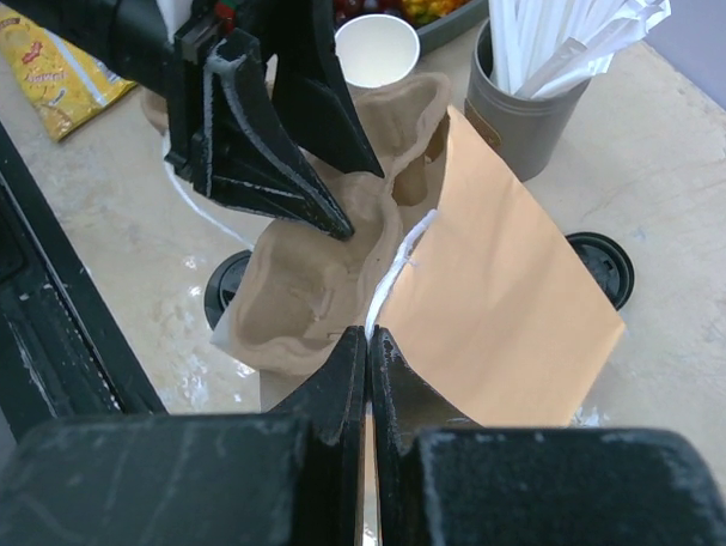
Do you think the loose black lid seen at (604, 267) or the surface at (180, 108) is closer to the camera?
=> surface at (180, 108)
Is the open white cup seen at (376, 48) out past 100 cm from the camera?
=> Nope.
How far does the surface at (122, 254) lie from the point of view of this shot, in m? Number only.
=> 0.565
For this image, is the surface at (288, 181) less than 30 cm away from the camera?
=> Yep.
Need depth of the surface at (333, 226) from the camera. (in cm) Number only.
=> 25.7
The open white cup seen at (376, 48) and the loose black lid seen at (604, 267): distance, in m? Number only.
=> 0.330
